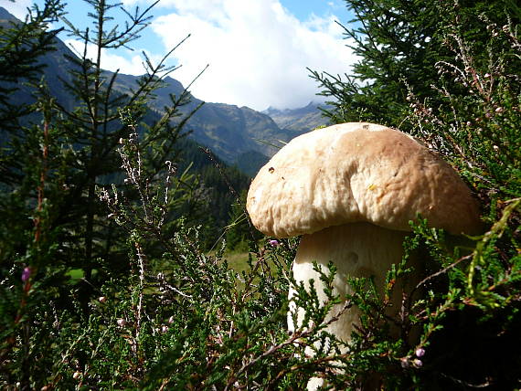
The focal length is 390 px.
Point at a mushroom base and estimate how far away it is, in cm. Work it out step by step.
Position in the image: (348, 262)
Edges: (288, 316), (393, 230)
Size in the image = √((393 - 288)² + (316 - 230)²) = 136 px
Actual size ≈ 8.3 cm
Depth = focal length × actual size / size in the image = 390 × 8.3 / 136 = 23.8 cm
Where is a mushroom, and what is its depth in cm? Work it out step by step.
Position in the image: (355, 203)
Edges: (252, 221), (464, 184)
Size in the image = √((464 - 252)² + (221 - 184)²) = 215 px
Actual size ≈ 13.1 cm
Depth = focal length × actual size / size in the image = 390 × 13.1 / 215 = 23.8 cm
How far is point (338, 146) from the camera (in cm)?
23.5
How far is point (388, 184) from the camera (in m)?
0.23
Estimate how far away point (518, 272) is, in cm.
23.1
